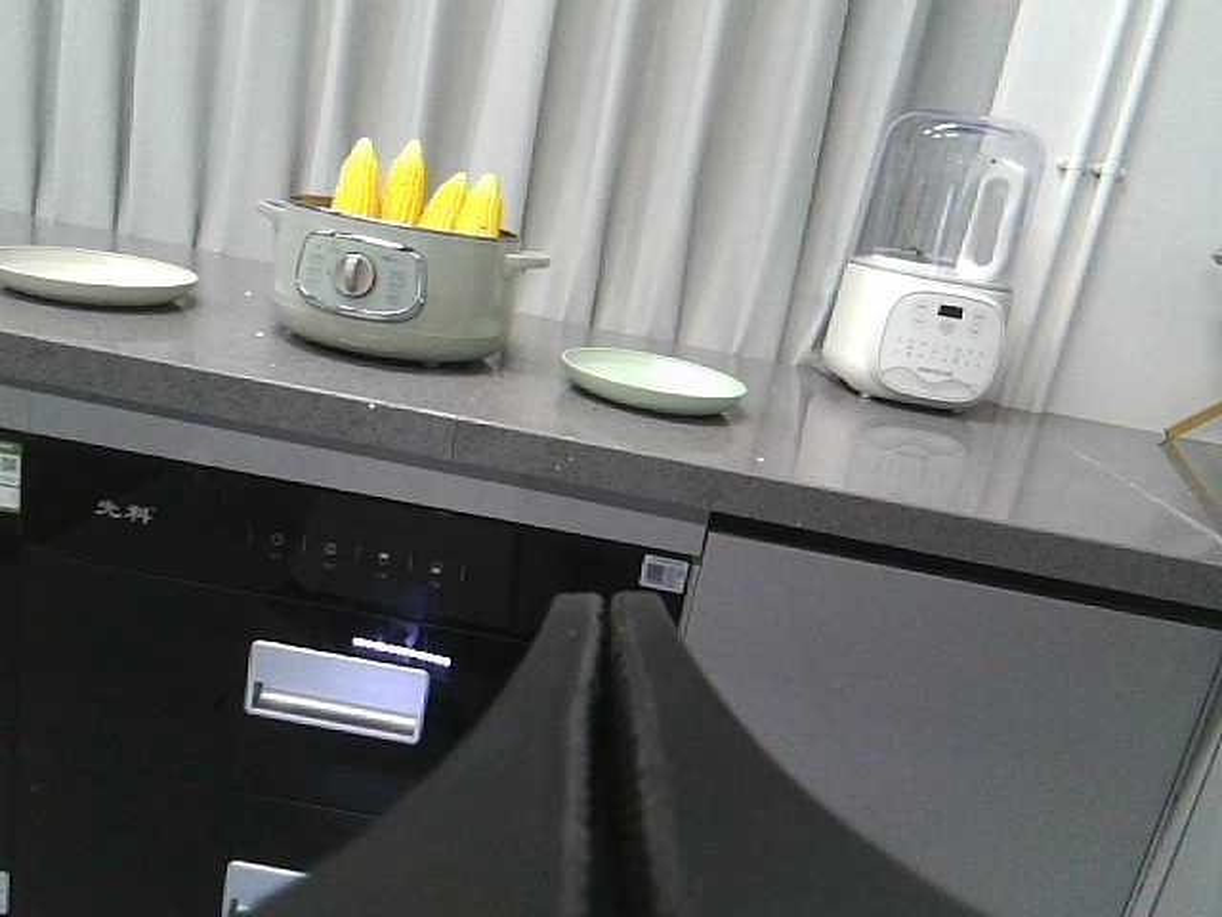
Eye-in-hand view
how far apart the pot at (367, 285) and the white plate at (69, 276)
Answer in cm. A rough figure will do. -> 36 centimeters.
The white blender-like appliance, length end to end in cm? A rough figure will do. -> 36 centimeters.
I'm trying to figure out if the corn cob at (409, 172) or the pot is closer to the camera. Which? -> The pot.
